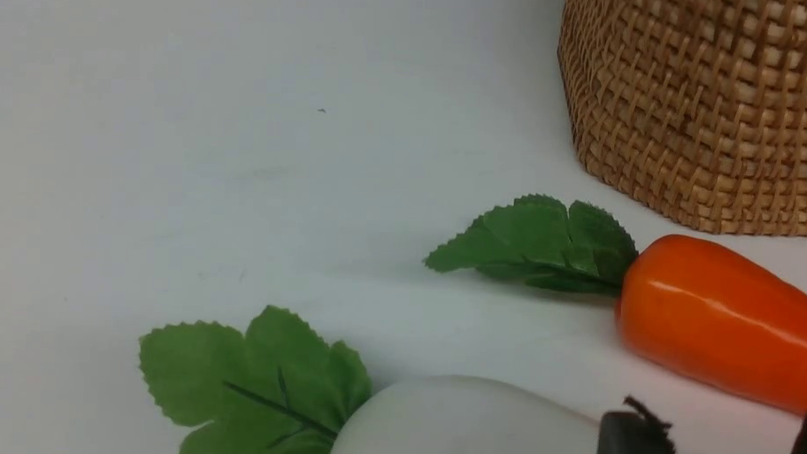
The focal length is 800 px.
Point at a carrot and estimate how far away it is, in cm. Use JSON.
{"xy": [713, 319], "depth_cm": 24.9}
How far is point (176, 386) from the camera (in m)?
0.234
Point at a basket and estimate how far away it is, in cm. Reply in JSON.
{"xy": [768, 53], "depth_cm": 26.5}
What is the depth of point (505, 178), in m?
0.339
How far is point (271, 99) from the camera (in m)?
0.370
